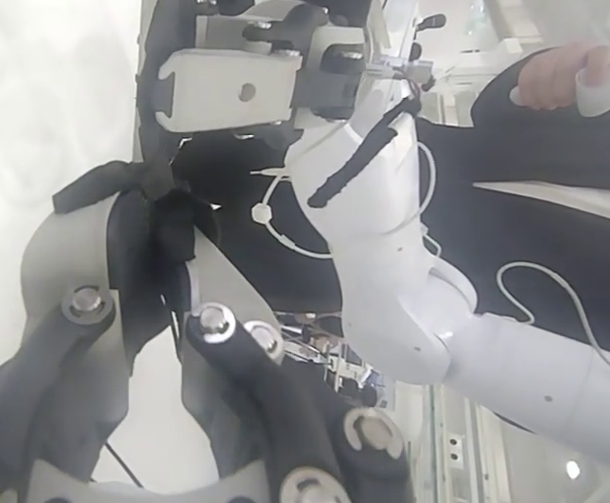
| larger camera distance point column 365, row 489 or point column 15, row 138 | point column 15, row 138 |
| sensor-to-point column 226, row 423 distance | 8.3 cm |
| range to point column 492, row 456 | 452.4 cm |
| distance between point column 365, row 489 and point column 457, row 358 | 48.6 cm |
